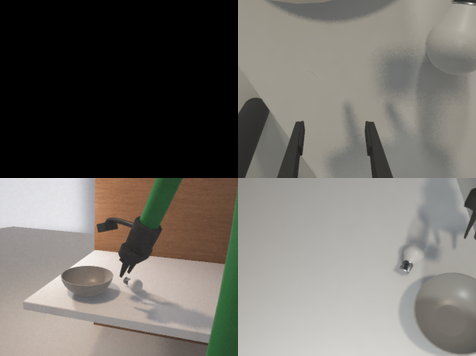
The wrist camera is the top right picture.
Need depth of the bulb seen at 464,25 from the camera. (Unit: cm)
18.9
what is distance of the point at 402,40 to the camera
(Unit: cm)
22.7
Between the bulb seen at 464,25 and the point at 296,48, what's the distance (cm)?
13.1
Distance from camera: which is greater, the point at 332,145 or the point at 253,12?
point at 332,145
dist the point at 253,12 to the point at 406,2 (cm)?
12.9
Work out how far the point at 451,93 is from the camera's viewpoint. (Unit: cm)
25.2
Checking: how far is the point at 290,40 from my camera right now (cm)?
20.9
